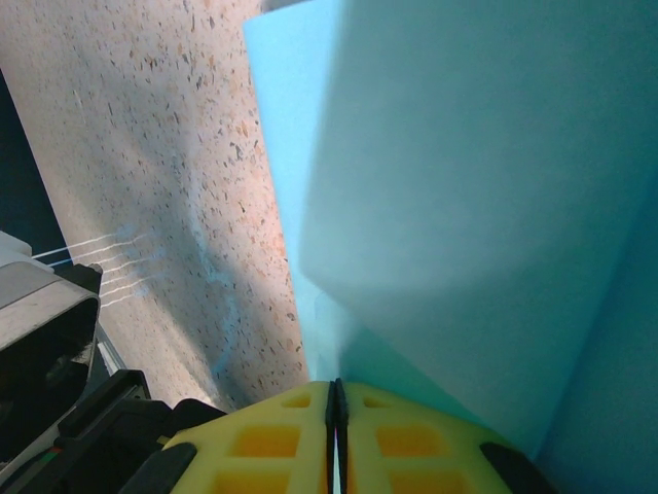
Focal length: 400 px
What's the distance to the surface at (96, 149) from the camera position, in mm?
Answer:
218 mm
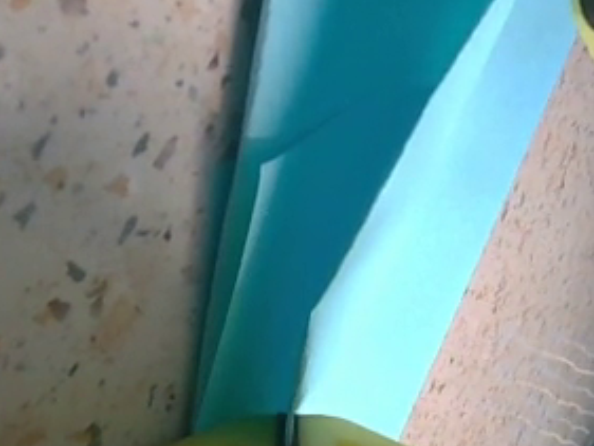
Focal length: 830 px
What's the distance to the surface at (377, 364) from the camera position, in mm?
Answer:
125 mm
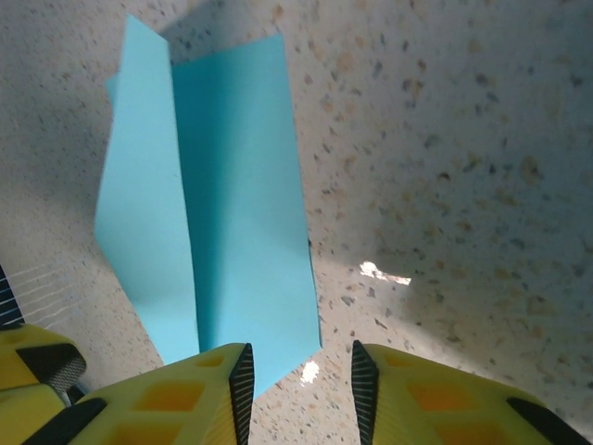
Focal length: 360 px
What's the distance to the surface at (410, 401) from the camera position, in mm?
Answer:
63 mm
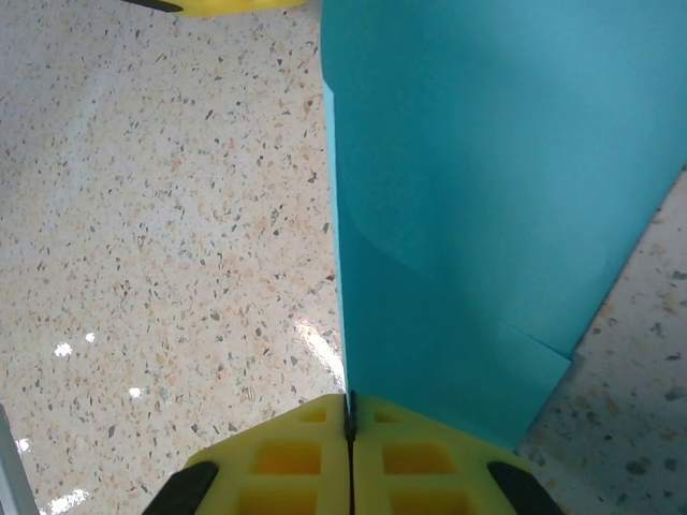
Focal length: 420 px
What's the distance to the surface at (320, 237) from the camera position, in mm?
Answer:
129 mm
